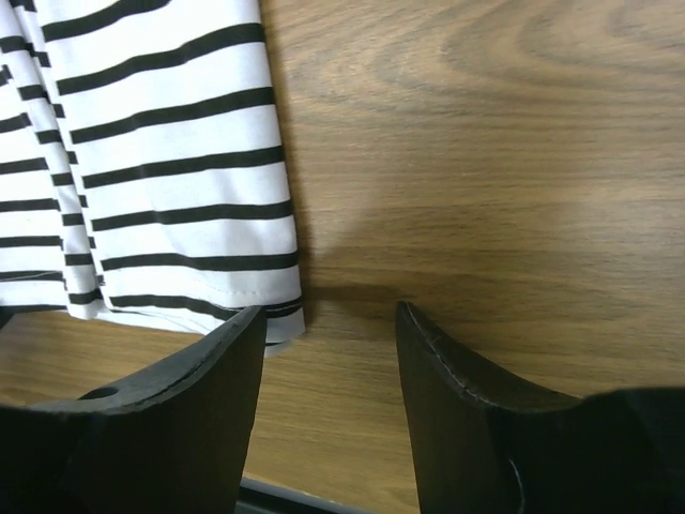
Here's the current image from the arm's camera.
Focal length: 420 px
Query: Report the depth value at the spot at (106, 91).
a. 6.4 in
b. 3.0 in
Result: a
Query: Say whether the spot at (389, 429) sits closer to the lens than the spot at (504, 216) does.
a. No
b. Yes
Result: a
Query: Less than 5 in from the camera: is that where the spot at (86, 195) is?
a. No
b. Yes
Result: a
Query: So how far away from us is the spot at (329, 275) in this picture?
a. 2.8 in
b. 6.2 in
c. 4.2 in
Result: b
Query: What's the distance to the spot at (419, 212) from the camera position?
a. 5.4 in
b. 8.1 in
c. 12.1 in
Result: a
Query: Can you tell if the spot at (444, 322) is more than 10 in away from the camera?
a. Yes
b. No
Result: b
